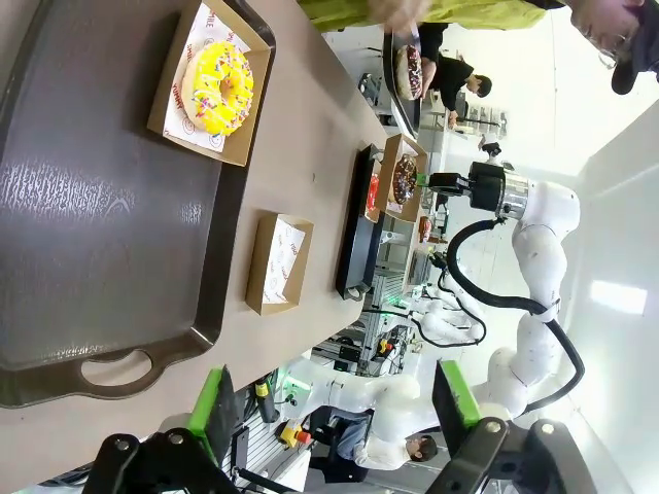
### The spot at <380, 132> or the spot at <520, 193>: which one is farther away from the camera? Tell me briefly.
the spot at <380, 132>

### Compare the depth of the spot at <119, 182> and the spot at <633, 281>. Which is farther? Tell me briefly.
The spot at <633, 281>, I'd say.

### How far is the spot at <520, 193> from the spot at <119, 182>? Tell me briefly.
Straight line: 25.7 inches.

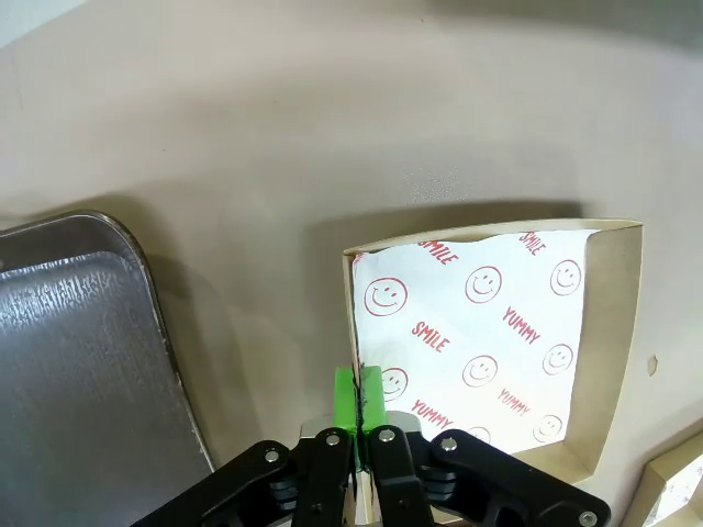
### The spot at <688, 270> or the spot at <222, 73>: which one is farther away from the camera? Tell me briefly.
the spot at <688, 270>

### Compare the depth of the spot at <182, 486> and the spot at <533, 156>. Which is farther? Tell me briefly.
The spot at <182, 486>, I'd say.

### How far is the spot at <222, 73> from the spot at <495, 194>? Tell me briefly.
Straight line: 4.9 inches.

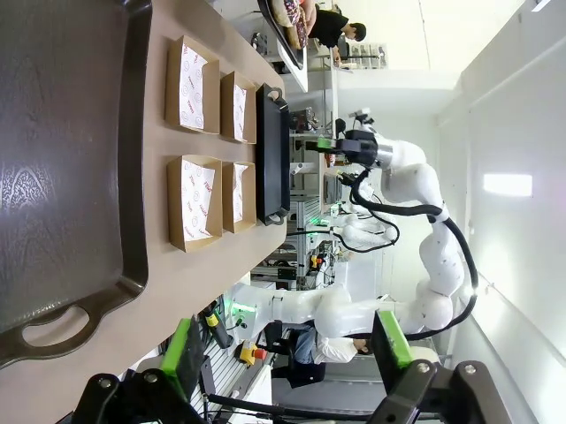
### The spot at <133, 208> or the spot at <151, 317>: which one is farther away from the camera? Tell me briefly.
the spot at <151, 317>

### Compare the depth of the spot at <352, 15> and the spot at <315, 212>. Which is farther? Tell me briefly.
The spot at <352, 15>, I'd say.

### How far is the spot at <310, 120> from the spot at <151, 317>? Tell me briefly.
Straight line: 120.0 inches.

